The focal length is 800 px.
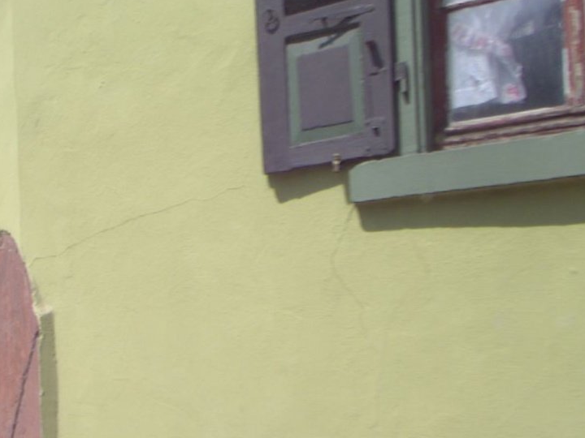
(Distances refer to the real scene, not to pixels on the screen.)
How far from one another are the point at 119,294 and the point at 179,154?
61 cm

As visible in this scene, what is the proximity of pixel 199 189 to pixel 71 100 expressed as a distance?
735mm

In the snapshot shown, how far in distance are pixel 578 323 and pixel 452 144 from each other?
0.70 m

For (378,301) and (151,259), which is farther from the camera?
(151,259)

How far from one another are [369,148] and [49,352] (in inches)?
61.8

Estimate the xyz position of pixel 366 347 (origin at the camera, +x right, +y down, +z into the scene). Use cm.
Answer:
(25, 44, 289)

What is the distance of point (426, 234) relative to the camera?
285 cm

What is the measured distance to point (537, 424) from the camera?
268 cm

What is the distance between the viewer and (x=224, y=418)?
304 centimetres

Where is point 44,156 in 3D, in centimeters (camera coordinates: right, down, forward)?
(-108, -27, 341)

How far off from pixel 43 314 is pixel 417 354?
5.18ft

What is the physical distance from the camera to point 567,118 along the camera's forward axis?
2.86 m

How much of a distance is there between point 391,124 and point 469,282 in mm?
573

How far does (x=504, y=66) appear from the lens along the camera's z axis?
3.03 m

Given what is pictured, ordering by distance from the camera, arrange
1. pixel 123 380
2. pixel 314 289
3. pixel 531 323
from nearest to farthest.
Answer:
1. pixel 531 323
2. pixel 314 289
3. pixel 123 380

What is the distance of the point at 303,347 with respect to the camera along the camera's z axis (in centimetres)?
296

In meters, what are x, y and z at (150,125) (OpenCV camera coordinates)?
(-0.57, -0.37, 3.23)

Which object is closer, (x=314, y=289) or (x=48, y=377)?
(x=314, y=289)

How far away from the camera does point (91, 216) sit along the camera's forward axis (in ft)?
10.9

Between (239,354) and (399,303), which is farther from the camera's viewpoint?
(239,354)

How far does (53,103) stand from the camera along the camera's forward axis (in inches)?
135

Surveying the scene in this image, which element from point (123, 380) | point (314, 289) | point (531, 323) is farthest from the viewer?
point (123, 380)

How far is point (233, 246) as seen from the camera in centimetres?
308
